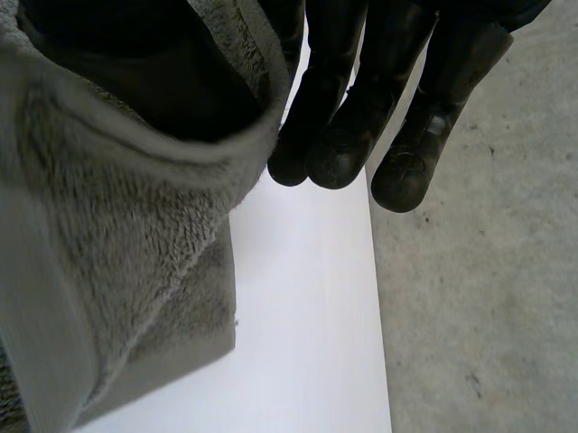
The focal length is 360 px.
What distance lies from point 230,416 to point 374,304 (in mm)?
270

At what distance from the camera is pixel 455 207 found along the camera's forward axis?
46.0 cm

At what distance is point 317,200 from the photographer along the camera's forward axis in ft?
1.266

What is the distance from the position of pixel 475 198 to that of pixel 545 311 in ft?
0.486

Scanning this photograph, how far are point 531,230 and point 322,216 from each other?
247 millimetres

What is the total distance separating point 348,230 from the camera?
0.444m

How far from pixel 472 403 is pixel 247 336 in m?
0.316

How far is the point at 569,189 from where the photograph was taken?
0.397 metres

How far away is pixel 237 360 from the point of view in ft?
0.894

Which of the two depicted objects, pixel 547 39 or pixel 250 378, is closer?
pixel 250 378

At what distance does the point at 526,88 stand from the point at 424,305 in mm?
299

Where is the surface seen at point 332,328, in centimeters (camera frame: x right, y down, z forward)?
(5.0, 12.3, 37.9)

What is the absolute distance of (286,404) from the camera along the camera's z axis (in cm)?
30.7

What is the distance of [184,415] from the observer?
0.235 metres

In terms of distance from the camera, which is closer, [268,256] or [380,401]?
[268,256]

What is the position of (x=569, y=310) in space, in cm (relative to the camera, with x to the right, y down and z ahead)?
(30.7, 10.6, 38.2)

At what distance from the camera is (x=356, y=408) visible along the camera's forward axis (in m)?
0.396

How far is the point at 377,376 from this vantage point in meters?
0.450

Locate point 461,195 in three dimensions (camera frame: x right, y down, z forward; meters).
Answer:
(0.227, -0.024, 0.458)

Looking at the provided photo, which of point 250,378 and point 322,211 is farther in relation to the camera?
point 322,211

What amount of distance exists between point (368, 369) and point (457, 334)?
0.119 m
